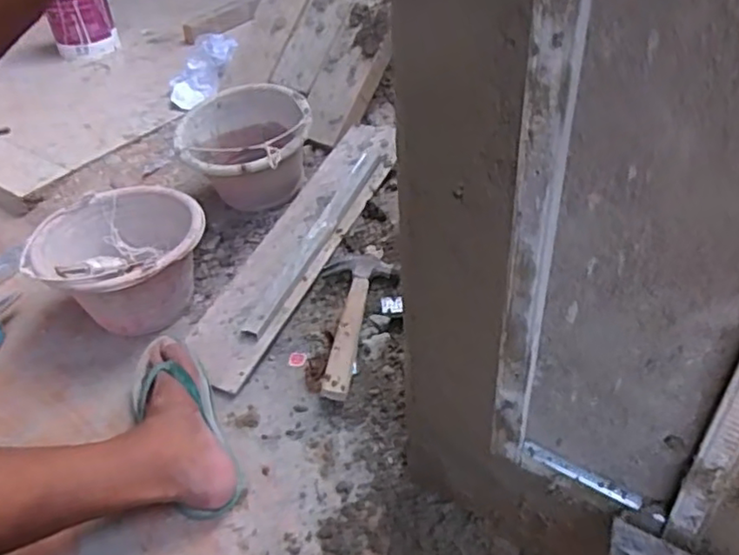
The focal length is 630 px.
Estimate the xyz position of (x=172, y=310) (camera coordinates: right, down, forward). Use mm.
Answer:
(-316, 52, 1005)

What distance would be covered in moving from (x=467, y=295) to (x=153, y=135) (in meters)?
1.117

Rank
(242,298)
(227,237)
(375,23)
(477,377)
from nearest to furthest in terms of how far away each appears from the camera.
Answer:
(477,377)
(242,298)
(227,237)
(375,23)

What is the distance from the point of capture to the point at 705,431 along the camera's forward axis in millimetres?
483

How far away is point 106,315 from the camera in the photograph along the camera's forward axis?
0.978 meters

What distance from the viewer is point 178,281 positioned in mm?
970

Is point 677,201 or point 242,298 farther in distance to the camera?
point 242,298

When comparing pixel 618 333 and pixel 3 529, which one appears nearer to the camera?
pixel 618 333

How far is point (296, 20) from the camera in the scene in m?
1.350

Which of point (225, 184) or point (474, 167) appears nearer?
point (474, 167)

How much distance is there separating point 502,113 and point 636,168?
0.095 metres

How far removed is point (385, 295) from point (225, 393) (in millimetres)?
280

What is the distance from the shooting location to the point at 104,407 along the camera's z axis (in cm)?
90.2

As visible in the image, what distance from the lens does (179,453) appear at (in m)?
0.725

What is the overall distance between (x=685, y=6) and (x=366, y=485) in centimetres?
62.8

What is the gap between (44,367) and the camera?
38.31 inches

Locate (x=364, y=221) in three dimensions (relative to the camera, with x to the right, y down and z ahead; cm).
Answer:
(-0.8, -9.6, 107.2)

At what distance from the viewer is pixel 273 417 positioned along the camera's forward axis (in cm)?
87.7

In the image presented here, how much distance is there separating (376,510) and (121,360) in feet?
1.562

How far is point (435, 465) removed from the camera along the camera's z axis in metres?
0.742

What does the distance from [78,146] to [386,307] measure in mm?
918

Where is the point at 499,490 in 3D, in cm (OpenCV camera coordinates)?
(14.2, 23.2, 68.3)

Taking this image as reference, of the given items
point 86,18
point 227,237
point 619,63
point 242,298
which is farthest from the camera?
point 86,18
